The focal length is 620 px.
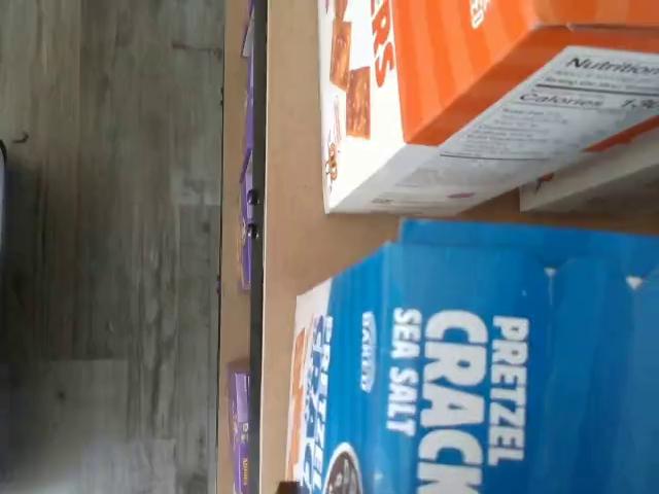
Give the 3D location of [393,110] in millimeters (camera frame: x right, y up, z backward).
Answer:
(19, 49, -207)

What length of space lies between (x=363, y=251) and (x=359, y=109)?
0.322 feet

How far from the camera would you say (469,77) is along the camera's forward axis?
15.1cm

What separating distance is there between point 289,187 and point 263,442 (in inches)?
5.11

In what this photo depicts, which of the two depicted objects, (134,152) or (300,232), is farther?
(134,152)

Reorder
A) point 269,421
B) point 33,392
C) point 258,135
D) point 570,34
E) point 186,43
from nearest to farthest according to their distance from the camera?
point 570,34 < point 269,421 < point 258,135 < point 33,392 < point 186,43

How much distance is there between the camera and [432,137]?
193 mm

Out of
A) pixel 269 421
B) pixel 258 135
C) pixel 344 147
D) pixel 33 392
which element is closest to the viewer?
pixel 344 147

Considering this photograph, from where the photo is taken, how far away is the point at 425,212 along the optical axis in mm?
325

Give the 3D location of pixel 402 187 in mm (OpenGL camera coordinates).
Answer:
(27, 30, -265)

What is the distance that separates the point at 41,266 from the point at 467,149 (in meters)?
0.94

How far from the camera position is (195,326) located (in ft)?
3.37

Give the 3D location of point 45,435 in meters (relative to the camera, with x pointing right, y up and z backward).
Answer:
(-0.448, -0.271, -0.957)

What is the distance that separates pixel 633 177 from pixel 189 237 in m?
0.86

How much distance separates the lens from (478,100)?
160mm

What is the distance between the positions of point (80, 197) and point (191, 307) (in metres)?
0.25

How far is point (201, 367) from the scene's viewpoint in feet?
3.35

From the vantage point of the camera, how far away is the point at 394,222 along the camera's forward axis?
1.101 ft

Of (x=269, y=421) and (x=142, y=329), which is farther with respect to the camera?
(x=142, y=329)

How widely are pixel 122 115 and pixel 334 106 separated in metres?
0.85

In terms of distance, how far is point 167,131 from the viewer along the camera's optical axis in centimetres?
105.8

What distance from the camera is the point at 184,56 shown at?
1082 millimetres

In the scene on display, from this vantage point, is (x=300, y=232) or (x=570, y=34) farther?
(x=300, y=232)
